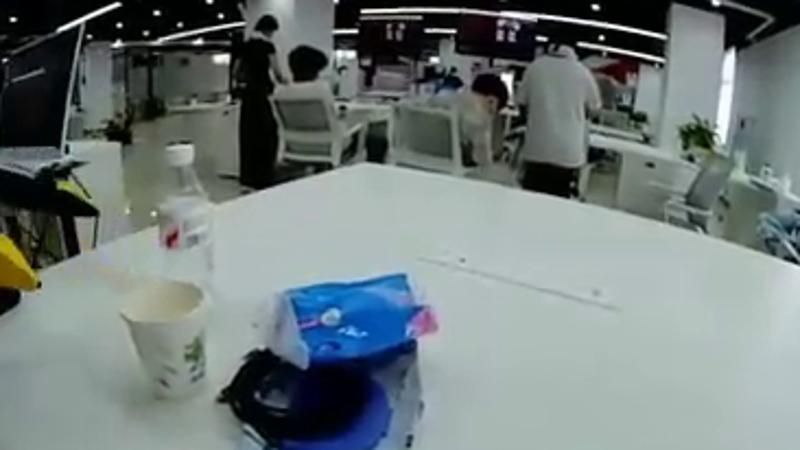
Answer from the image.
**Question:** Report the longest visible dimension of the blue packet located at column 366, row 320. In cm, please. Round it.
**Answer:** Approx. 13 centimeters

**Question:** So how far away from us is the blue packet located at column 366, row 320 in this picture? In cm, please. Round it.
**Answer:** Approx. 37 centimeters

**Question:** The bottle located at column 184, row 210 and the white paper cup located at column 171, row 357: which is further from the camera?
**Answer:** The bottle

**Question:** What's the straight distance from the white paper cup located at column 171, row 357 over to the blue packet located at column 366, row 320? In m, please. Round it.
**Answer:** Approx. 0.16 meters

